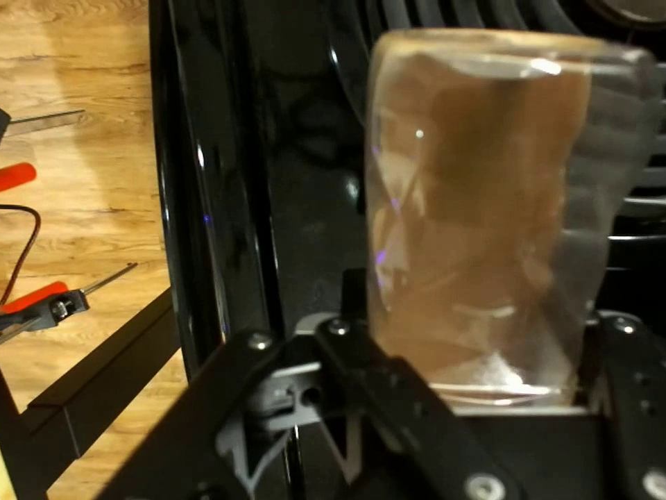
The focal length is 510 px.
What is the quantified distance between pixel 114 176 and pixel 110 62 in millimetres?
253

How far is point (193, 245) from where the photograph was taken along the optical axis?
316 millimetres

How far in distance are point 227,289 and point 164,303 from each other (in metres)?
0.697

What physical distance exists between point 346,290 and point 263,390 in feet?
0.169

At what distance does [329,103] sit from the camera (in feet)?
0.655

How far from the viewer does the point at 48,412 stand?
1.995 feet

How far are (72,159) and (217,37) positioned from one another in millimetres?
1194

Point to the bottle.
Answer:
(476,201)

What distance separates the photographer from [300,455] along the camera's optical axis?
0.846ft

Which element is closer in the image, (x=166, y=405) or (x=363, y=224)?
(x=363, y=224)

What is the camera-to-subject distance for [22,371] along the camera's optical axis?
4.793 feet

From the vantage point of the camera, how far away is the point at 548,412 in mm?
96

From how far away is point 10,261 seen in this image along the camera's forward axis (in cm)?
136.7

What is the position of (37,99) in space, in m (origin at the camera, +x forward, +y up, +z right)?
(1.207, 0.344, -0.672)

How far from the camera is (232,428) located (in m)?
0.092

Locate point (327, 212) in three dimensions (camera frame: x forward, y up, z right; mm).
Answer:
(214, 16, -2)

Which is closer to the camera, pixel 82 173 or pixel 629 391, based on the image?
pixel 629 391

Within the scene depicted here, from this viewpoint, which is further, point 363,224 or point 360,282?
point 363,224
